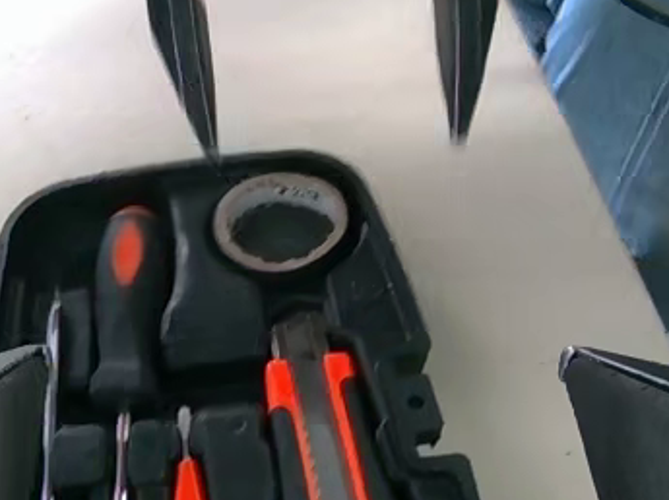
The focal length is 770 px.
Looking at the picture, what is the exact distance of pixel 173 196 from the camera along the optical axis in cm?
29.8

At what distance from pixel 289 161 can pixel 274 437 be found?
122 mm

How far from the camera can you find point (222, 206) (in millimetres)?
292

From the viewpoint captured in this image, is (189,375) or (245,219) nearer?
(189,375)

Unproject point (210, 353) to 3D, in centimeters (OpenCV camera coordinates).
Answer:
(-4.1, 3.4, 25.0)

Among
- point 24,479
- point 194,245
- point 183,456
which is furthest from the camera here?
point 194,245

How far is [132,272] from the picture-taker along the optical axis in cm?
26.4

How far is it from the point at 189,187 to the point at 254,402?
0.098 meters

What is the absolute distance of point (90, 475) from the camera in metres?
0.214

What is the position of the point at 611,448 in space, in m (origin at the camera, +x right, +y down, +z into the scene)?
(0.033, 0.024, 0.094)

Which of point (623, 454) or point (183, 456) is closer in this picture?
point (623, 454)

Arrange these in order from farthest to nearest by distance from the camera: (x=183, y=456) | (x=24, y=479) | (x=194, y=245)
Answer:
(x=194, y=245) > (x=183, y=456) > (x=24, y=479)

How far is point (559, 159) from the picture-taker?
1.125ft

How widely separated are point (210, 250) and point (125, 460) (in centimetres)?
8.6

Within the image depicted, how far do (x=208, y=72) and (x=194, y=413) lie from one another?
10.9 cm

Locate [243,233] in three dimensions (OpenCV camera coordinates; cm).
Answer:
(-3.4, -0.6, 28.9)

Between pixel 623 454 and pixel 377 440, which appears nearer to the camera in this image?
pixel 623 454

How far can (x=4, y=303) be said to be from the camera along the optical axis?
25.8 cm

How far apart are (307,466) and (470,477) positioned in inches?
1.80

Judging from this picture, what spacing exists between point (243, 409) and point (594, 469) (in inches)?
5.84

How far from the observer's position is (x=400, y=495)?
0.214 metres

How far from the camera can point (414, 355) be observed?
239mm

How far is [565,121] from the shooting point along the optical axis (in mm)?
362
